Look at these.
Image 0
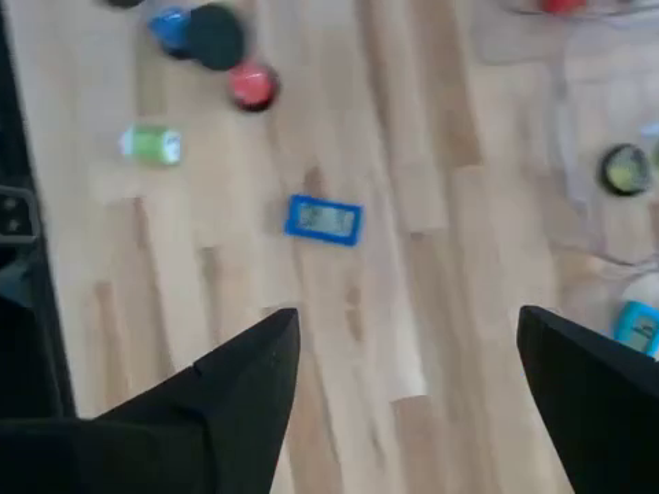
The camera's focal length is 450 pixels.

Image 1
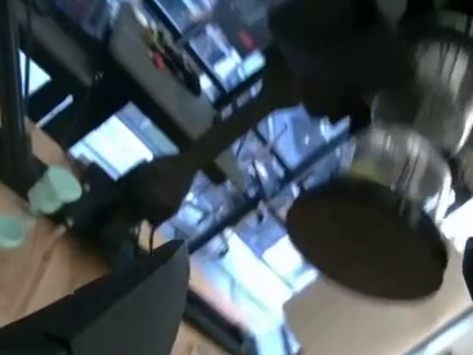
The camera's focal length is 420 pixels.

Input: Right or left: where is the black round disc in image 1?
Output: right
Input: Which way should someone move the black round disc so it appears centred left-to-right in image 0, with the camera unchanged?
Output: right
